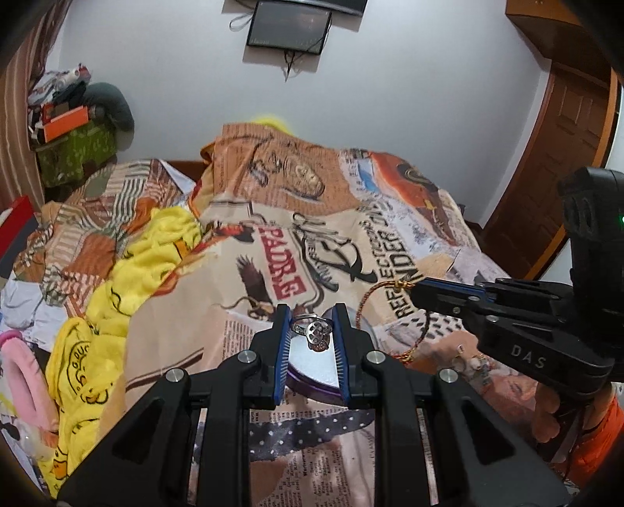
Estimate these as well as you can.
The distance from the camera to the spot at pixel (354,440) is 0.16 metres.
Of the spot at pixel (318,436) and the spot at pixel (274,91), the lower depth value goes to the spot at pixel (318,436).
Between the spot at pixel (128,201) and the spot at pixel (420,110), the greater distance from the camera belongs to the spot at pixel (420,110).
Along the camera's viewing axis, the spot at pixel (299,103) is 1.19 metres out.
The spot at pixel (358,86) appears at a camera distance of 1.14 metres.
